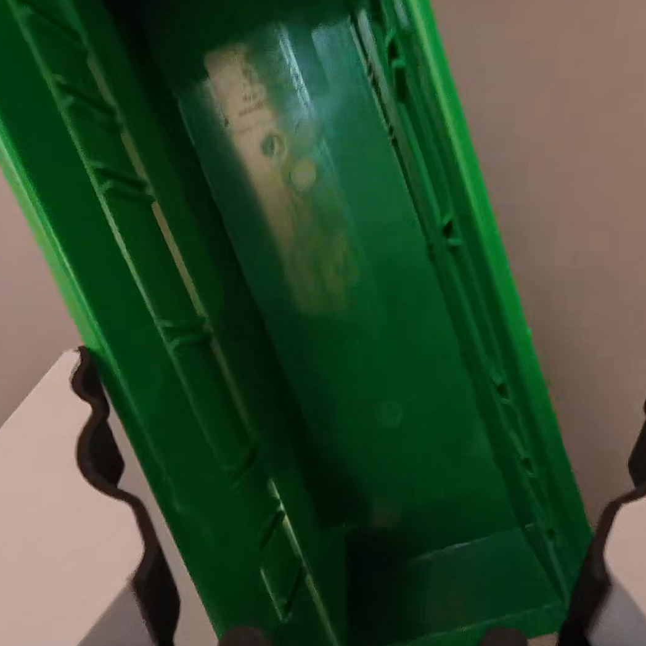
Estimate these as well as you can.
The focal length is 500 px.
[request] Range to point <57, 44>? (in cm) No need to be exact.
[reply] ~16 cm
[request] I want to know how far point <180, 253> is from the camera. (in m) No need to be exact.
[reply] ~0.18 m
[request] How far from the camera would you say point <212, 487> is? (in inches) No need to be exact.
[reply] ~6 in
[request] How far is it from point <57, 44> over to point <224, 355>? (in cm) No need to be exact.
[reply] ~10 cm
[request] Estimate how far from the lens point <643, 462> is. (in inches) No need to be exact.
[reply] ~3 in
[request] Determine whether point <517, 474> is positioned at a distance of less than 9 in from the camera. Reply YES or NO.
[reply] YES
